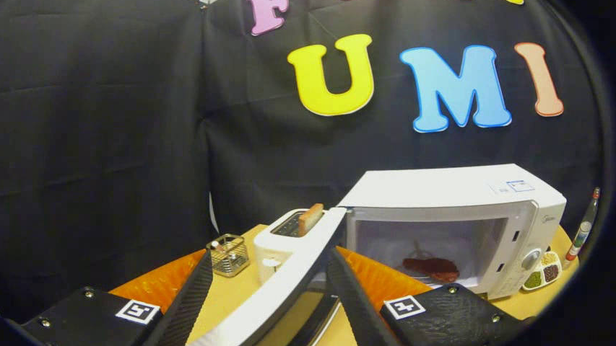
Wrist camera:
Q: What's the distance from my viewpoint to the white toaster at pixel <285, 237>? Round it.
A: About 17 inches.
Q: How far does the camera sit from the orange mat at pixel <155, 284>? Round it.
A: The orange mat at pixel <155, 284> sits about 3 inches away.
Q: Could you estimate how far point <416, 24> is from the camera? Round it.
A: Close to 23 inches.
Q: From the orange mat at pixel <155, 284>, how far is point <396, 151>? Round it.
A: Around 29 inches, point to point.
